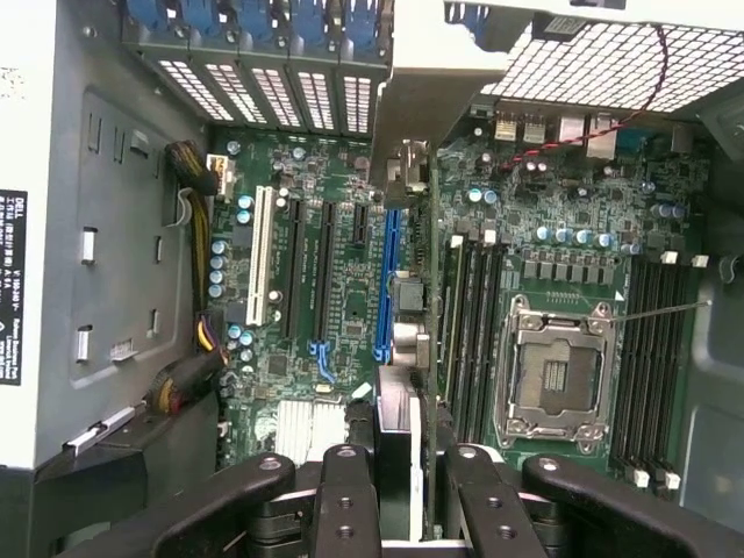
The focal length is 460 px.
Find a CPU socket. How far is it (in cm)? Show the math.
Location: (553, 355)
Opposite edges: (549, 439), (559, 314)
Apparent size = sqrt((559 - 549)^2 + (439 - 314)^2) = 125 px
Actual size: about 8.3 cm
Depth = focal length * actual size / apparent size = 460 * 8.3 / 125 = 30.5 cm
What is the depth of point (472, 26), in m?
0.165
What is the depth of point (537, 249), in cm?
29.7
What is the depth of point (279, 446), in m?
0.294
